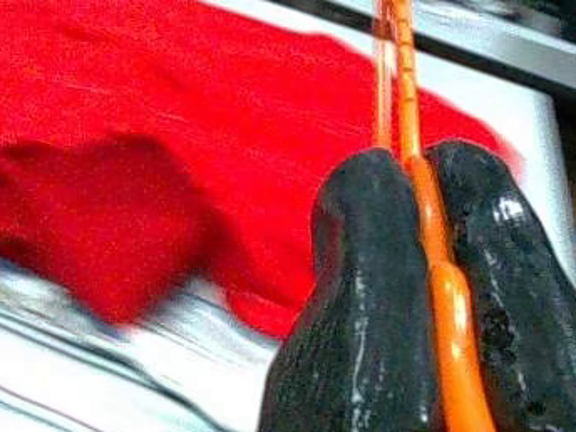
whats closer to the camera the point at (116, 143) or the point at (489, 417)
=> the point at (489, 417)
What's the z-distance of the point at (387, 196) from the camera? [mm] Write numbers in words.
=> seventy-six millimetres
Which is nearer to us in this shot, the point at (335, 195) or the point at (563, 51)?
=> the point at (335, 195)
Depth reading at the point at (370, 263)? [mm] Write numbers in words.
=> sixty-six millimetres
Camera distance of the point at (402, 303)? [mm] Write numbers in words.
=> sixty-three millimetres
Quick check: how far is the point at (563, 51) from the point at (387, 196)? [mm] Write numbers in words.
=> one thousand thirty-five millimetres
